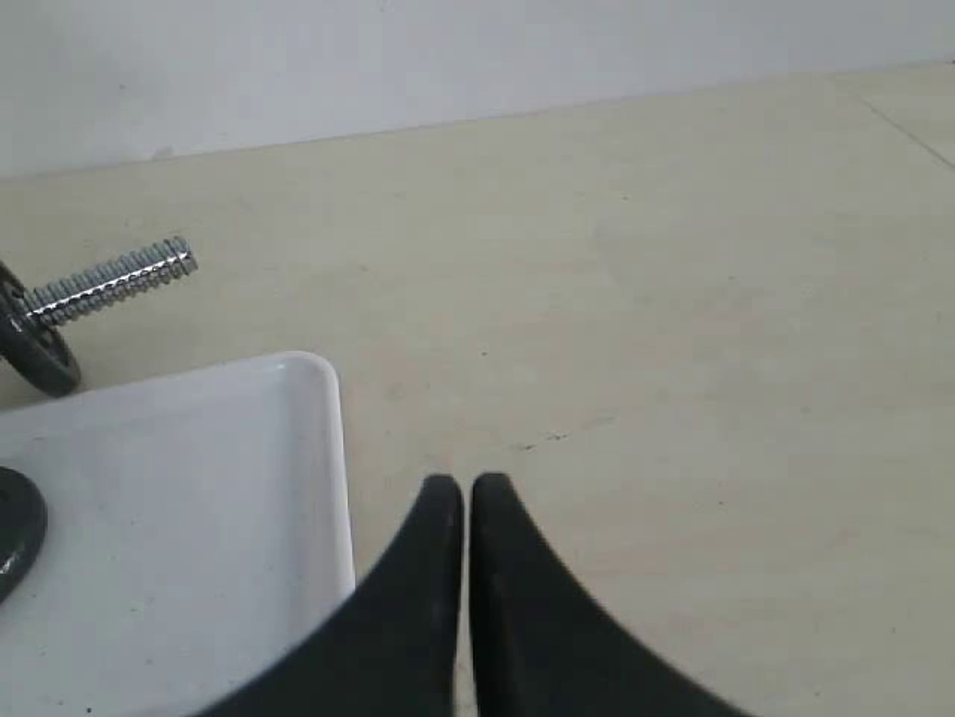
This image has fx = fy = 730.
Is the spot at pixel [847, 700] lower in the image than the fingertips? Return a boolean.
true

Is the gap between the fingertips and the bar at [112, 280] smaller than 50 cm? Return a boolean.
true

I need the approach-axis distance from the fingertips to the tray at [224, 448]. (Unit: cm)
22 cm

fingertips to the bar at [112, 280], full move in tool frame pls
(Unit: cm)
18 cm left, then 4 cm down, then 27 cm forward

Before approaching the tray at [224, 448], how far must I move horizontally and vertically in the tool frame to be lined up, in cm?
12 cm left, then 11 cm down

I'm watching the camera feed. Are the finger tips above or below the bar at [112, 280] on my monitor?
below

